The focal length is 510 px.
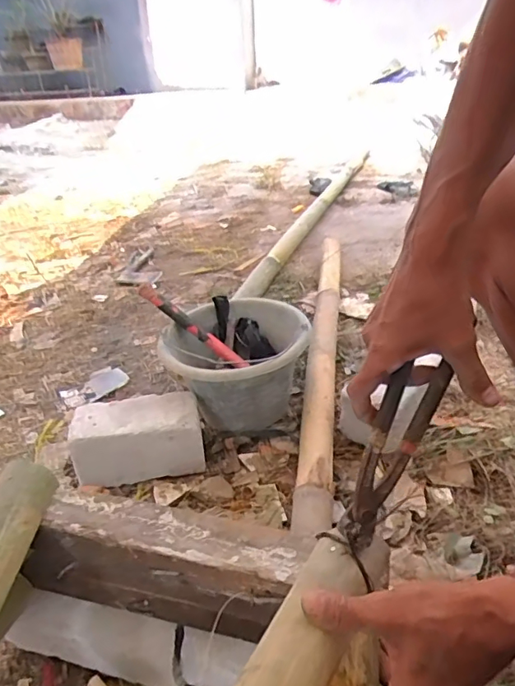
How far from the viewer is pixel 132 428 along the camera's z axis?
0.789m

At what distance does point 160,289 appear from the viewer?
146.5cm

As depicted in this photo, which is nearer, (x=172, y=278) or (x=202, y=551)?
(x=202, y=551)

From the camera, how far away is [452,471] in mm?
786

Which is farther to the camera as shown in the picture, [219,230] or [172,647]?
[219,230]

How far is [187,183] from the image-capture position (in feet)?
9.100

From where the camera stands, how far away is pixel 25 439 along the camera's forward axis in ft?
3.116

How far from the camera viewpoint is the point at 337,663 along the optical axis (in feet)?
1.255

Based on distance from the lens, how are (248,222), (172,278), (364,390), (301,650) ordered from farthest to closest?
(248,222) > (172,278) > (364,390) > (301,650)

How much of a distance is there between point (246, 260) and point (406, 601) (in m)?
1.350

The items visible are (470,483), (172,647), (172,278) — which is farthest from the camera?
(172,278)

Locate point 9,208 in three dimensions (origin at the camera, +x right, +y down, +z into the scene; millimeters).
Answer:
(-1228, -666, 2522)

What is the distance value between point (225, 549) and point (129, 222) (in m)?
1.896

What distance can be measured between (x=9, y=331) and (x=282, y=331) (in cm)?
79.7

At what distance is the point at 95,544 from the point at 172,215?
1870 mm

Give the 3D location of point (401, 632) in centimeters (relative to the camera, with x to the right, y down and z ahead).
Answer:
(10.0, 20.1, 35.2)

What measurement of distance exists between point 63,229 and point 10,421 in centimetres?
145.1

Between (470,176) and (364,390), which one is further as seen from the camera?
(364,390)

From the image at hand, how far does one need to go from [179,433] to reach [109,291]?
0.823 m

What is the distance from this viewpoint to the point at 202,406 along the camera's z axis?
35.45 inches

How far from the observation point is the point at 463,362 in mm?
415

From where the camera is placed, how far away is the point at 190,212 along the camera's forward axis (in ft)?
7.209

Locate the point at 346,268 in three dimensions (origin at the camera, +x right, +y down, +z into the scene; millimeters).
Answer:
(259, -216, 1478)
